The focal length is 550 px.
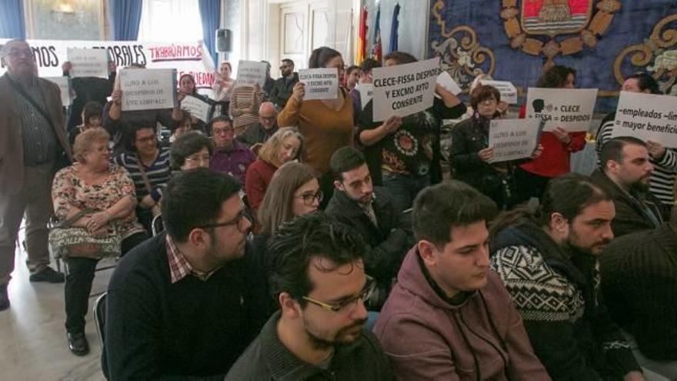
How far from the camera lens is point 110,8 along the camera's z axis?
33.7ft

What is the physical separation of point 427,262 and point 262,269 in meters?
0.57

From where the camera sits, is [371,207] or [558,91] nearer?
[371,207]

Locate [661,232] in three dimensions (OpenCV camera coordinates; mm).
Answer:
(1217, 160, 2061)

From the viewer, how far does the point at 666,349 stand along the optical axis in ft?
6.75

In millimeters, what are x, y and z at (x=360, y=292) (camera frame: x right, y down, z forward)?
(52, 241, 1289)

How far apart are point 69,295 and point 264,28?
28.8 feet

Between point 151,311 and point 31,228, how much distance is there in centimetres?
292

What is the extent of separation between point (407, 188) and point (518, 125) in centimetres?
84

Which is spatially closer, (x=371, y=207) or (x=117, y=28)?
(x=371, y=207)

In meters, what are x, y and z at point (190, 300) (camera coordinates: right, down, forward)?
(-0.44, 0.32, 1.61)

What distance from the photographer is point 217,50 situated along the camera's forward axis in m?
11.5

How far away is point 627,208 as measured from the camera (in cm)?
261

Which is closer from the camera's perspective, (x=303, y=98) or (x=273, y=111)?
(x=303, y=98)

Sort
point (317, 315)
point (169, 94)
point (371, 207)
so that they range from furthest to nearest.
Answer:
point (169, 94)
point (371, 207)
point (317, 315)

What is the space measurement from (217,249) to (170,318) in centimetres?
24

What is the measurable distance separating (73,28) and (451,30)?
23.1 ft

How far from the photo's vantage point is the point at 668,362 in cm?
208

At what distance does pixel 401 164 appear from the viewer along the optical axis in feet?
11.6

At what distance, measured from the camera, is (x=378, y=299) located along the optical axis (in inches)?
101

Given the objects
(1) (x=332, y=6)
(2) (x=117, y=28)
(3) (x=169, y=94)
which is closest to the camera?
(3) (x=169, y=94)

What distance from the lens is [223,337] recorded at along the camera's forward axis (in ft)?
5.53

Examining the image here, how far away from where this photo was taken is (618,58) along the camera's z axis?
488 cm
